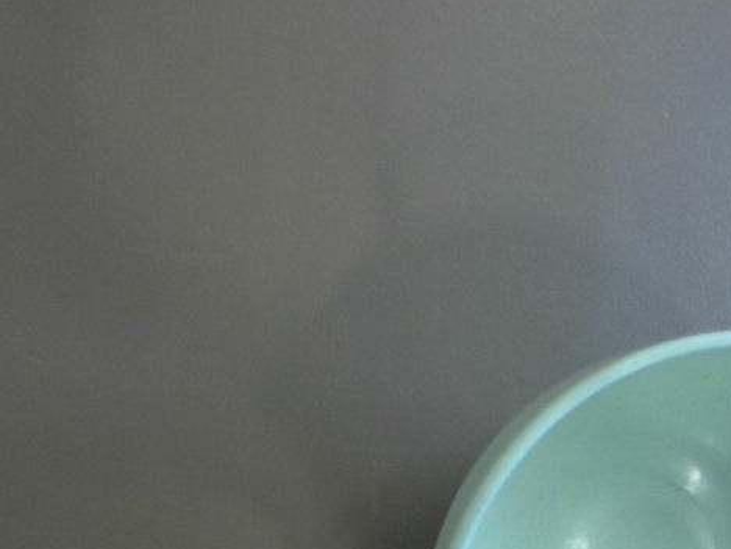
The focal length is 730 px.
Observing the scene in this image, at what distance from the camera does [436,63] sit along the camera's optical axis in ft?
0.73

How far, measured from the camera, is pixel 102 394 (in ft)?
0.67

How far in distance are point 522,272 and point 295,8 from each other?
0.10 meters

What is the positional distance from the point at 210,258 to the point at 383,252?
0.166 feet

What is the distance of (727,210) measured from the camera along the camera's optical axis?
0.23 metres

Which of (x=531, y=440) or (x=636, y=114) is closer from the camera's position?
(x=531, y=440)

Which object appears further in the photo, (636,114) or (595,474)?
(636,114)

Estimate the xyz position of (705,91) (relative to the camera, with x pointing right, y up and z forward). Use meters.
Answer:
(0.110, 0.059, 0.232)

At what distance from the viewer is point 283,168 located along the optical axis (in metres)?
0.21

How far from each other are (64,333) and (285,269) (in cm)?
6.3

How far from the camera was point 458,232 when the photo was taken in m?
0.22

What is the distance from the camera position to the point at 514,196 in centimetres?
22.2

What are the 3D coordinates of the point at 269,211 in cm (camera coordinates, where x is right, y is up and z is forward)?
(-2.8, 1.8, 21.3)

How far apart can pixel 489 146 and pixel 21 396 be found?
0.15m

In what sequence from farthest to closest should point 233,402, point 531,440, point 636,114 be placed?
point 636,114 > point 233,402 > point 531,440

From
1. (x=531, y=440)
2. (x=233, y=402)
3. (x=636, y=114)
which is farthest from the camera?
(x=636, y=114)

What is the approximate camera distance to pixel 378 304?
0.21 meters

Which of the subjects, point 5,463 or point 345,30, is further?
point 345,30

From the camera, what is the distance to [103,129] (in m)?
0.21

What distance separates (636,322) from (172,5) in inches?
6.68

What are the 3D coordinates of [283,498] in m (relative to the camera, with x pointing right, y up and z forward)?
(-0.023, -0.063, 0.206)

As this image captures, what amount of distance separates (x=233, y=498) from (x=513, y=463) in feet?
0.26

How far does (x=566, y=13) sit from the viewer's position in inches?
9.01
